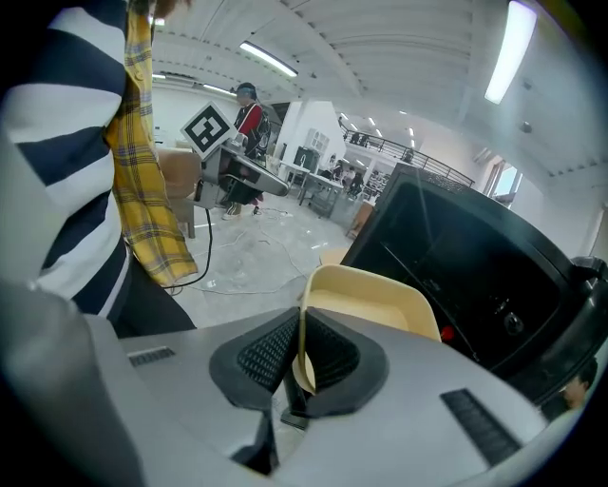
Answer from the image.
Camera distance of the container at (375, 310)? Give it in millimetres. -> 151 millimetres
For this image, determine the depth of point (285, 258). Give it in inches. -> 62.4 inches
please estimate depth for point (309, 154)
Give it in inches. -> 131.6 inches
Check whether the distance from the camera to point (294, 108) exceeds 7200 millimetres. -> no
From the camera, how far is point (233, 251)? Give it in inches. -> 53.5 inches
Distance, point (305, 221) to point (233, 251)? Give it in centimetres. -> 154.0 centimetres
